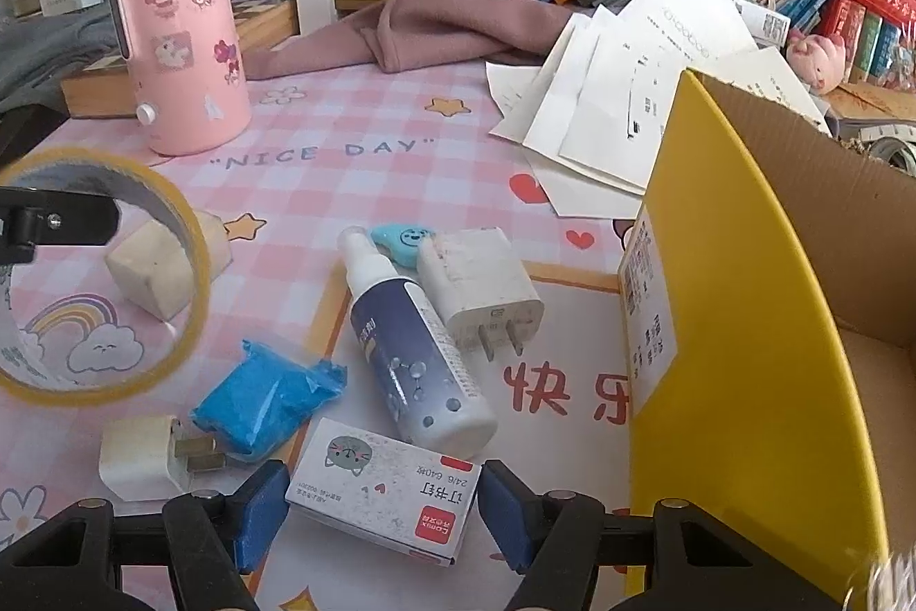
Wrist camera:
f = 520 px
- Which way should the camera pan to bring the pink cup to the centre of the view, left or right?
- left
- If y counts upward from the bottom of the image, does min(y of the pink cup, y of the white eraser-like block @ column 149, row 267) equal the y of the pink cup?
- no
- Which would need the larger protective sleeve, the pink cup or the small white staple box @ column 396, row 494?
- the pink cup
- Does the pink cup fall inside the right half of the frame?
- no
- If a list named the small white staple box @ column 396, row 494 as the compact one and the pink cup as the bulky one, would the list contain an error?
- no
